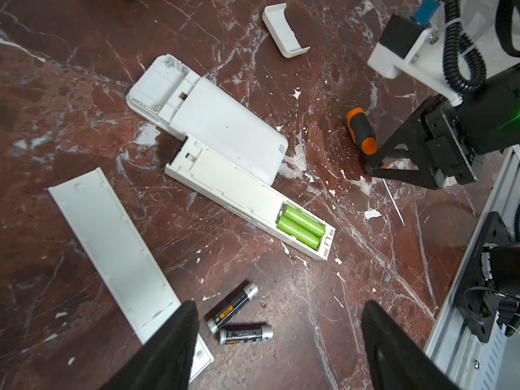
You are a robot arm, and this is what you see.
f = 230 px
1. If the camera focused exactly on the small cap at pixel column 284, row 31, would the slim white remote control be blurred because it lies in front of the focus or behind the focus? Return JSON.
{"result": "in front of the focus"}
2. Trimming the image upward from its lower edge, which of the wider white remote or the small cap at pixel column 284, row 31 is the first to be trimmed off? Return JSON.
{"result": "the wider white remote"}
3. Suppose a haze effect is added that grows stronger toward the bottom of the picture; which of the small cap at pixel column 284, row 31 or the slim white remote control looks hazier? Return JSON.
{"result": "the slim white remote control"}
